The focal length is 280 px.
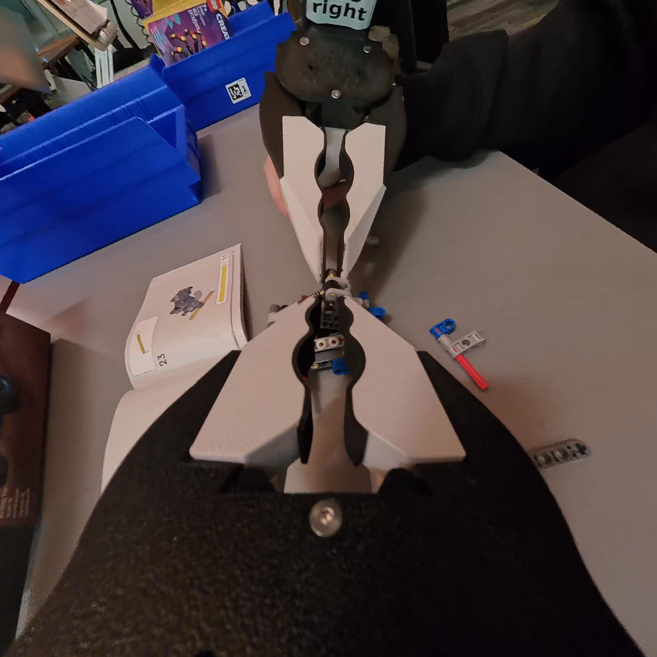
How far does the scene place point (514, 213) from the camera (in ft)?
0.723

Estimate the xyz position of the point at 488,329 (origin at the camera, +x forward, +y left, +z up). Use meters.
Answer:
(0.177, -0.103, -0.001)

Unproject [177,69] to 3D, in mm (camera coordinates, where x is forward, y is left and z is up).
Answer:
(492, 270, 462)

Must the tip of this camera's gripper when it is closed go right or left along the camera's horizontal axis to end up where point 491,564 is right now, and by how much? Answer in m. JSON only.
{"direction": "right", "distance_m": 0.026}

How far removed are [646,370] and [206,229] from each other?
1.255 ft

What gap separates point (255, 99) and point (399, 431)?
0.721 metres

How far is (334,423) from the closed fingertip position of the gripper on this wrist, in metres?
0.076

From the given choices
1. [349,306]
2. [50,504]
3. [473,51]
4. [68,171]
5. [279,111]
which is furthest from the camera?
[68,171]

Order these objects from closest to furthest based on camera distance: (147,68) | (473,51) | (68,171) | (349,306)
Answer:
1. (349,306)
2. (473,51)
3. (68,171)
4. (147,68)

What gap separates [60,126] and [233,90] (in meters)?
0.303

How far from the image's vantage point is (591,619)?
4.2 cm

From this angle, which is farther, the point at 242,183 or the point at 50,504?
the point at 242,183

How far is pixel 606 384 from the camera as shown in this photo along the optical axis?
5.77 inches

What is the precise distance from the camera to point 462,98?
23.0 cm

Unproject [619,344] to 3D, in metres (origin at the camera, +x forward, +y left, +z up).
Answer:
(0.154, -0.163, -0.009)

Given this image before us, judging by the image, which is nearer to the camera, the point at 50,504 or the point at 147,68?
the point at 50,504

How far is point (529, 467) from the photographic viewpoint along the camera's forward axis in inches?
2.44

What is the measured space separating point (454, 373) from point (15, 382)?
1.106ft

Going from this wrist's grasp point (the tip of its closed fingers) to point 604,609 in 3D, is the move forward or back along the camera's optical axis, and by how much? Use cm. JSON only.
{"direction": "back", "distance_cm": 10.9}

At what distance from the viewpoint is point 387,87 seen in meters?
0.171

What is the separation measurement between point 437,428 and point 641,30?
1.095ft

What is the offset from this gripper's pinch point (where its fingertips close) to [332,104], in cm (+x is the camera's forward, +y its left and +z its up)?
(1.7, -0.2, 12.4)

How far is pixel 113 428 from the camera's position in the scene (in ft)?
0.640

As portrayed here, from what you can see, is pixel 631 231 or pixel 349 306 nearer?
pixel 349 306

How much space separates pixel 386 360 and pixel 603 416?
13.3 centimetres

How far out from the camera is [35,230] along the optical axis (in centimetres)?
31.8

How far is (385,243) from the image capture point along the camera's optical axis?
9.43 inches
